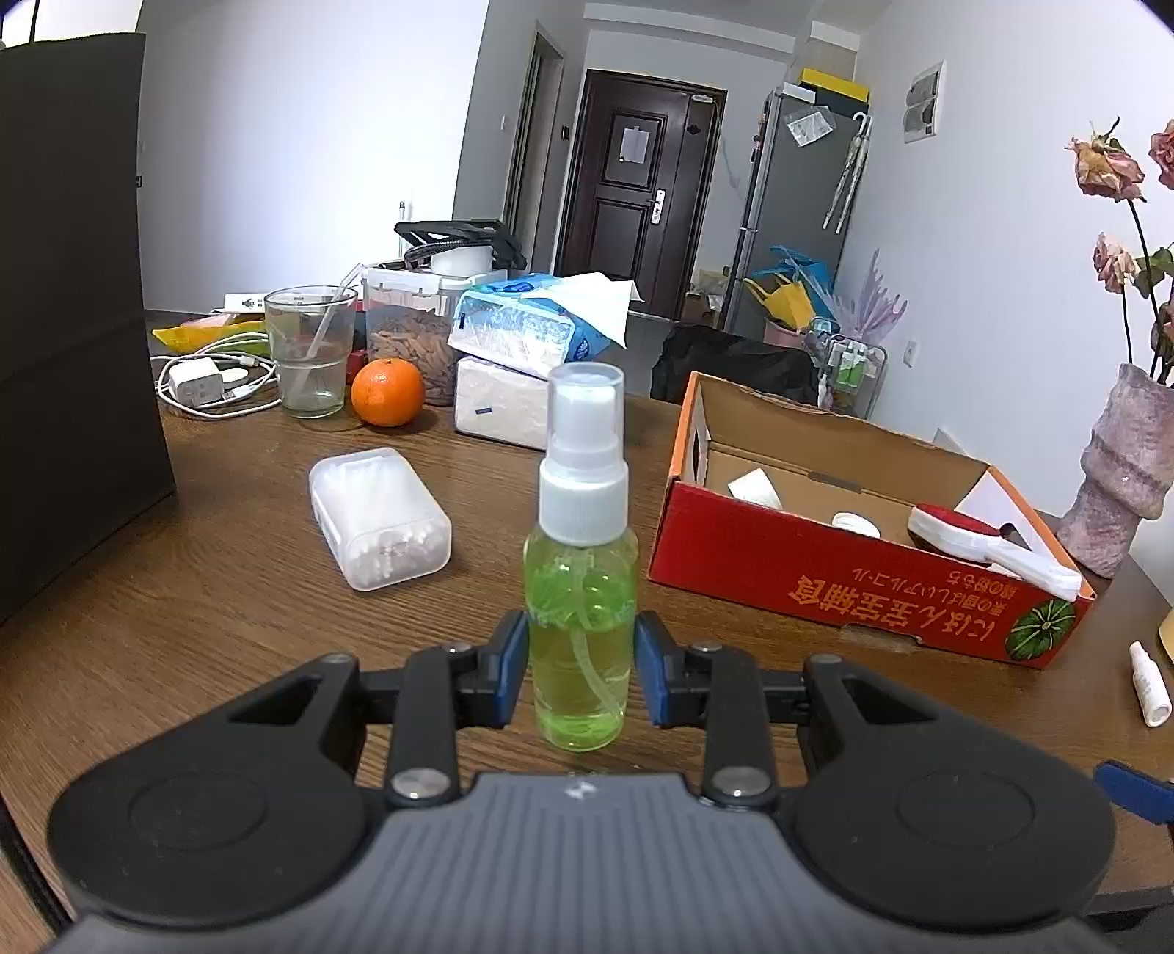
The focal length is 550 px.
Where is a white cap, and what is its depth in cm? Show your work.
Location: (585, 472)
Endpoints: (583, 362), (583, 546)
Span in the image = 546 - 362 = 184 px
Actual span ≈ 4.3 cm
Depth = focal length · actual span / span in the image = 550 · 4.3 / 184 = 12.9 cm
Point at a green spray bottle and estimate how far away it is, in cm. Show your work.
Location: (580, 551)
Endpoints: (523, 556), (637, 556)
Span in the image = 637 - 523 = 114 px
Actual span ≈ 2.8 cm
Depth = focal length · actual span / span in the image = 550 · 2.8 / 114 = 13.5 cm
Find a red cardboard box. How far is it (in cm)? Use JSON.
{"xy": [715, 544], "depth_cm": 30.5}
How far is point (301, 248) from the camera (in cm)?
256.5
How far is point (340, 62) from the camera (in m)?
2.026
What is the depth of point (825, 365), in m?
1.873
